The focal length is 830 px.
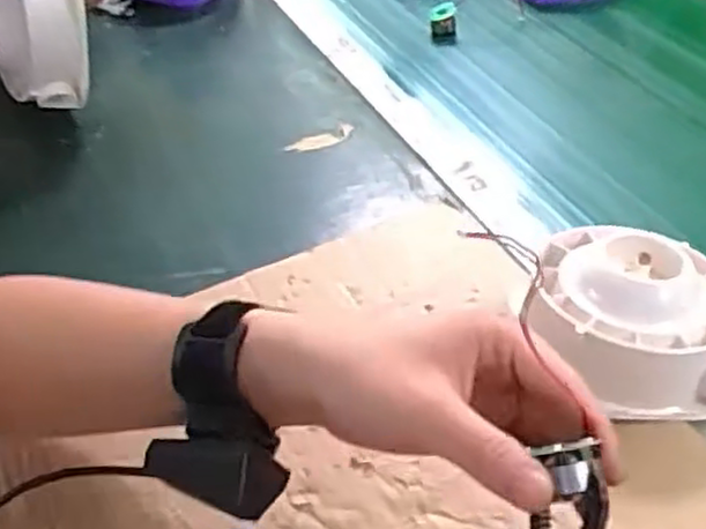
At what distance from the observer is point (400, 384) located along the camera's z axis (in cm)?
33.7

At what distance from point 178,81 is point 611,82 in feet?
1.484

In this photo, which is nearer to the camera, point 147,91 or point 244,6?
point 147,91

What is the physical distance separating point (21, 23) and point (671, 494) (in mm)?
649

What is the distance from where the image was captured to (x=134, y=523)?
1.543 feet

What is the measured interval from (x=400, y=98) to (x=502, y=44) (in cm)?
15.3

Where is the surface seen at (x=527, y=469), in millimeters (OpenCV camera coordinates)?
(66, 77, 310)

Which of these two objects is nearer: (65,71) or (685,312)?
(685,312)

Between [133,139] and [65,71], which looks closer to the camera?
[65,71]

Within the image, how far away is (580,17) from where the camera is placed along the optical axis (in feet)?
3.111

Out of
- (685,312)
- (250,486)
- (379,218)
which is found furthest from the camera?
(379,218)

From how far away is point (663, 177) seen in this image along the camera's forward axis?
71.5cm

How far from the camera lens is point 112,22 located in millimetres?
978

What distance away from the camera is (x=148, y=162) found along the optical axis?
0.834m

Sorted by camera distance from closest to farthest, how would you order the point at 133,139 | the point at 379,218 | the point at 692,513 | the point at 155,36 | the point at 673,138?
the point at 692,513
the point at 379,218
the point at 673,138
the point at 133,139
the point at 155,36

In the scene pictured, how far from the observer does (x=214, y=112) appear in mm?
842

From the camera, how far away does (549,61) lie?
868 mm

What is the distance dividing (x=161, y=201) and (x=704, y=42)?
597 millimetres

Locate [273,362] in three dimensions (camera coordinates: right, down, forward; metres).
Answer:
(-0.036, 0.044, 0.377)

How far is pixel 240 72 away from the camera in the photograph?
2.896ft

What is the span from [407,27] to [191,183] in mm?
332

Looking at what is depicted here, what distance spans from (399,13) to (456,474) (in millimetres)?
659

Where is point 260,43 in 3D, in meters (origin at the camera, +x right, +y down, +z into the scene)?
(-0.102, -0.246, 0.928)
